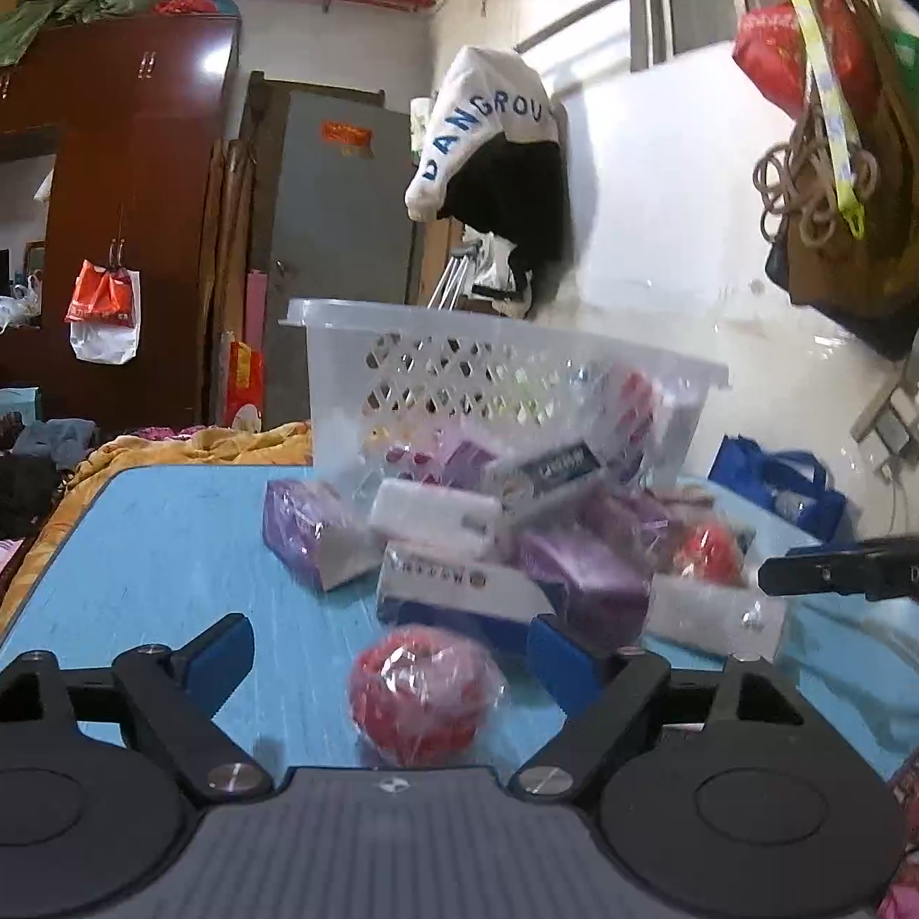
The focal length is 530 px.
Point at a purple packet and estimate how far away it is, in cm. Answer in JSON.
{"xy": [316, 537], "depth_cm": 22.9}
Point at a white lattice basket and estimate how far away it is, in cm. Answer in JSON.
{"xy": [390, 371], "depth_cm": 27.4}
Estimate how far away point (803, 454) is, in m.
0.650
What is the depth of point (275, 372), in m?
2.612
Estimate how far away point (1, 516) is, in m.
0.811
